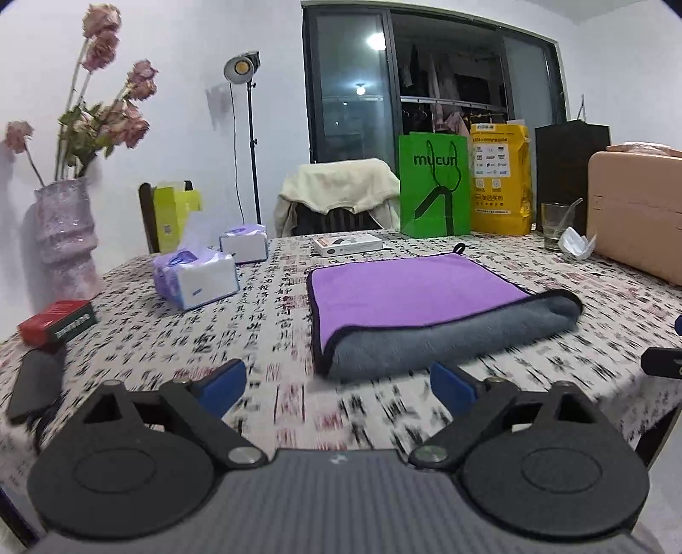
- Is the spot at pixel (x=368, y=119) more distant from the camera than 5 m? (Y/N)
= N
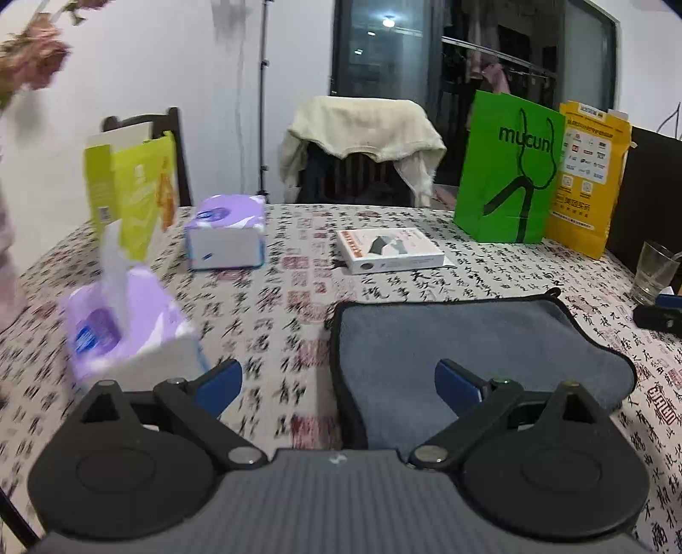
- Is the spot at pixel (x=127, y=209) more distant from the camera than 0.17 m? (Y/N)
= Y
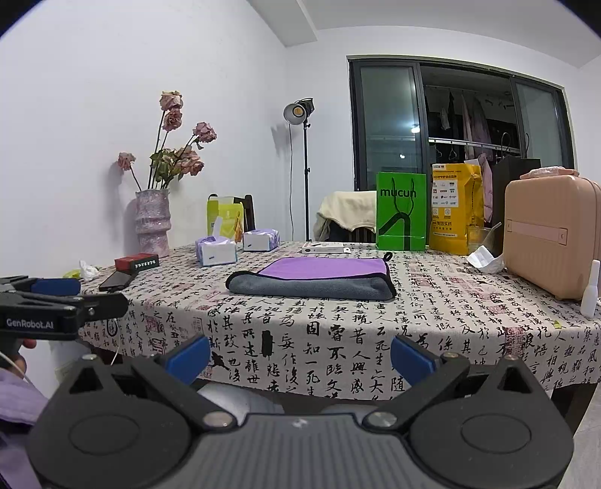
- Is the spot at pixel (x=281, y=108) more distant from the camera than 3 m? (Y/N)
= N
